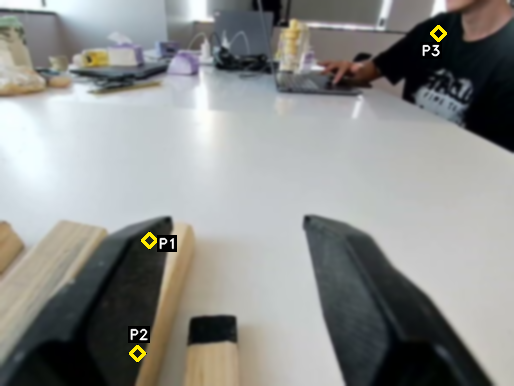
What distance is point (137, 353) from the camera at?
Approximately 69 millimeters

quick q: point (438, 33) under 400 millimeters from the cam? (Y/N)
N

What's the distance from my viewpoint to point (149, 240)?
Approximately 81 millimeters

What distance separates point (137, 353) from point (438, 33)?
Approximately 1074 millimeters

